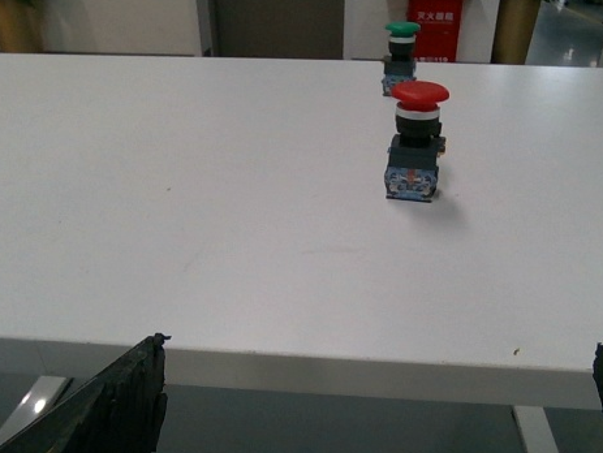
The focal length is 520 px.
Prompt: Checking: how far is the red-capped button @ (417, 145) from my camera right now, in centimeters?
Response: 35.2 centimetres

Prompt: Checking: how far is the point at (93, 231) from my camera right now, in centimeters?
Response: 34.7 centimetres

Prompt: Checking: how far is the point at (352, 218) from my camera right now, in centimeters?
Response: 35.3 centimetres

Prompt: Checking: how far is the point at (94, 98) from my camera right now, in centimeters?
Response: 60.6 centimetres

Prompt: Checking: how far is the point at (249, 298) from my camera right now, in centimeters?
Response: 28.0 centimetres

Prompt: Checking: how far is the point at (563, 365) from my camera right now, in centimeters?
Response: 23.1 centimetres

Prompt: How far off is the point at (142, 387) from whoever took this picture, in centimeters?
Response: 8.9 centimetres

